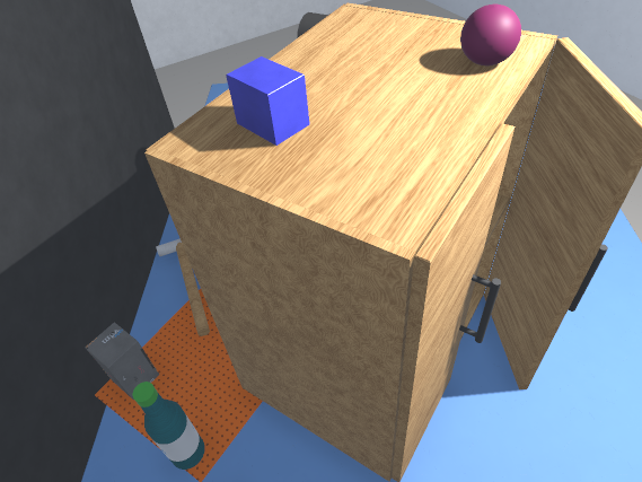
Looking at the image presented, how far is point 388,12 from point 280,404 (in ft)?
2.178

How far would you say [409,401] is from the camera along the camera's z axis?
56.6 centimetres

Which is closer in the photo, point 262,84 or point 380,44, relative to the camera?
point 262,84

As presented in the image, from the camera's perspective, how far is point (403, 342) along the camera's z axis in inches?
18.76

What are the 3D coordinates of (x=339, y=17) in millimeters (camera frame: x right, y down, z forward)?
(27, -334, 711)

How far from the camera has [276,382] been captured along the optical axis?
2.539 ft

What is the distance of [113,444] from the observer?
0.859 m

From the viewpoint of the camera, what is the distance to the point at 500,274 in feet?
2.972

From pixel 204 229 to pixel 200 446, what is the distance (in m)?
0.454

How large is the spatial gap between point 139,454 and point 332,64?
28.61 inches

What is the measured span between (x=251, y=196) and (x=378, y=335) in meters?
0.190

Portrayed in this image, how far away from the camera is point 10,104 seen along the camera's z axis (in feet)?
3.124

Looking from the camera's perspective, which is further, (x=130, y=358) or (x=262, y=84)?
(x=130, y=358)

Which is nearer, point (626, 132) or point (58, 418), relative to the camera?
point (626, 132)

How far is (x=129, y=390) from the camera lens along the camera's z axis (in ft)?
2.920

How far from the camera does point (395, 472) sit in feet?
2.490

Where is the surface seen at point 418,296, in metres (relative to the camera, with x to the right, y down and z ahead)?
(0.084, 0.048, 0.419)
